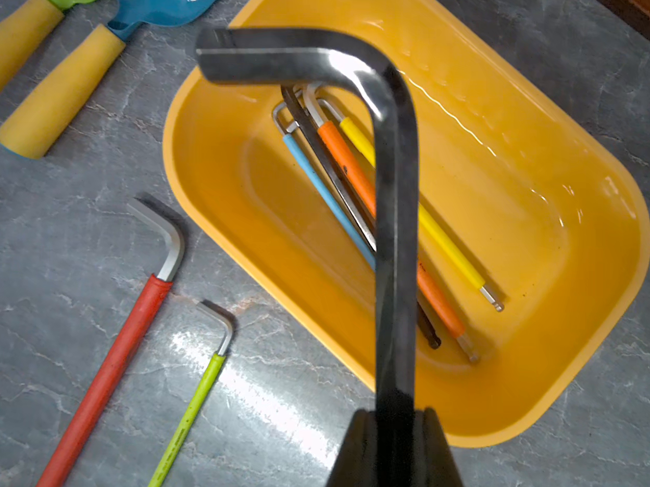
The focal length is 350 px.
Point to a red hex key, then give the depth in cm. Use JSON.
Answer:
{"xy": [103, 388], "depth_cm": 27.0}

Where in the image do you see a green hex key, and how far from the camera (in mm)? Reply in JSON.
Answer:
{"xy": [181, 432], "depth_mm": 262}

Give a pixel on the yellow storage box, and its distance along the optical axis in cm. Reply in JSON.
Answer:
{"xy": [536, 156], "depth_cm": 19.8}

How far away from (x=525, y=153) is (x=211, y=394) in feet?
0.86

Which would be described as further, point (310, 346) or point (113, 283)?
point (113, 283)

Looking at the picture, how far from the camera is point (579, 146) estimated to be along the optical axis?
160 mm

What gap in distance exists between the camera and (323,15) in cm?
22.2

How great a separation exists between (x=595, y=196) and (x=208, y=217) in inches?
8.48

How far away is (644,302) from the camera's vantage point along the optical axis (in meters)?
0.20

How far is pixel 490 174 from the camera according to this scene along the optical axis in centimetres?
22.3

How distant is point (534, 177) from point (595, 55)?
3.78 inches

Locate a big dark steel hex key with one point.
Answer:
(395,200)

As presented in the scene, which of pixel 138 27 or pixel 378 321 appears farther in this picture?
pixel 138 27

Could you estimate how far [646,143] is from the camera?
0.675 feet

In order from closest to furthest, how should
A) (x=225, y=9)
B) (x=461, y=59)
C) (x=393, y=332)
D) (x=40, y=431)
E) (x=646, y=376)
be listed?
(x=393, y=332) < (x=461, y=59) < (x=646, y=376) < (x=225, y=9) < (x=40, y=431)

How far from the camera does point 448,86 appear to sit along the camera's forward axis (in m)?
0.22

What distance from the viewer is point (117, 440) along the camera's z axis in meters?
0.28

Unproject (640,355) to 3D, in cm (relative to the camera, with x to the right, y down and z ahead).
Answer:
(21.4, 7.1, 20.5)

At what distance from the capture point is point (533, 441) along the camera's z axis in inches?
8.62

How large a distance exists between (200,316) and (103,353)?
74mm

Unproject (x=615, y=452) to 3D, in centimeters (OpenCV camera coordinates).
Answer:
(19.6, 13.2, 20.7)
